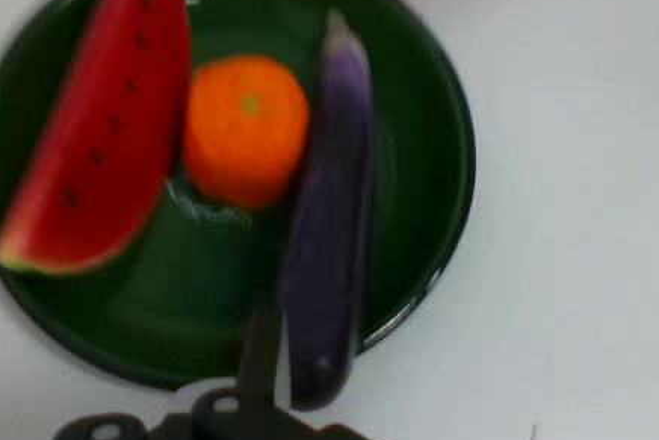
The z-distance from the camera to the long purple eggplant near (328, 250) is 14.4 inches.
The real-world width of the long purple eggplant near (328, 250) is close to 1.2 inches.
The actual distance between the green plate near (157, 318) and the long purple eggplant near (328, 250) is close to 3.7 inches.
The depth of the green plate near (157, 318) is 16.0 inches.
